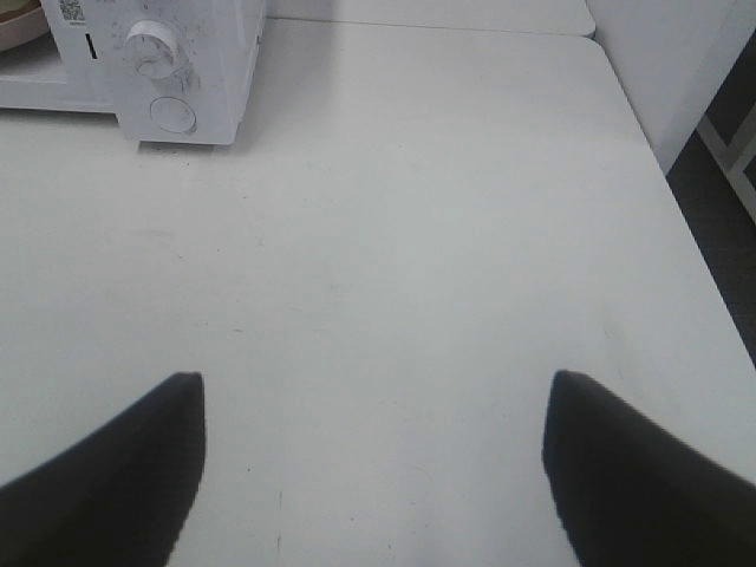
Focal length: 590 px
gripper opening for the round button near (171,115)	3.6 centimetres.
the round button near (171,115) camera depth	48.3 centimetres.
